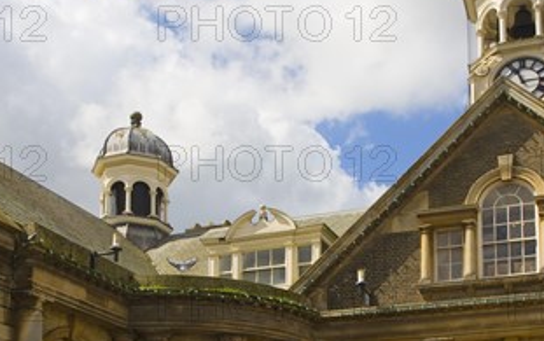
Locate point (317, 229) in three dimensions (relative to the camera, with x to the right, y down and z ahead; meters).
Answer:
(1.27, 1.66, 31.20)

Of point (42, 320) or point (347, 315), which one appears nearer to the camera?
point (42, 320)

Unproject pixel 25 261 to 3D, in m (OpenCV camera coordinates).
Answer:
(-4.61, 1.71, 21.25)

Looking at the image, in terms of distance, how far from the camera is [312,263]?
30.4 metres

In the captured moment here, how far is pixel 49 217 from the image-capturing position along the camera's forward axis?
28158 millimetres

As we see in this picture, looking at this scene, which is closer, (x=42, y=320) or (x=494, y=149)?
(x=42, y=320)

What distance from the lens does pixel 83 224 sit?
31377 mm

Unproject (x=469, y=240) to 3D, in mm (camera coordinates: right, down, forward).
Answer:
(4621, 1635, 26040)

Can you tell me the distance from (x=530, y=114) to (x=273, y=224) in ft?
29.1

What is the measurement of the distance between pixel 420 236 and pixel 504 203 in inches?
84.6

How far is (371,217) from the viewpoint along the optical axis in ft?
89.7

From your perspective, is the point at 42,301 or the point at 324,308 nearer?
the point at 42,301

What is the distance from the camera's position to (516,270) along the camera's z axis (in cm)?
2562

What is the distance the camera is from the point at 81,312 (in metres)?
22.7

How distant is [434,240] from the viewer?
87.6ft

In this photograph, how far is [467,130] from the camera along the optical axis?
2685 cm

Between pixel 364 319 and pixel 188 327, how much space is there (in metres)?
4.62

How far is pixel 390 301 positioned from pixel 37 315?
29.8 ft

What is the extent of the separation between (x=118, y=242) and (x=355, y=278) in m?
7.77

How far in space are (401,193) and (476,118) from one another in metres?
2.56

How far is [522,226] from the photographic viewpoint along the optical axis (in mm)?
25844

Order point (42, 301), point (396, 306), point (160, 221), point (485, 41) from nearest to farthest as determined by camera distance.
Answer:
point (42, 301) → point (396, 306) → point (485, 41) → point (160, 221)

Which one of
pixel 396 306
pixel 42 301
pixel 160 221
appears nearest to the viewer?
pixel 42 301
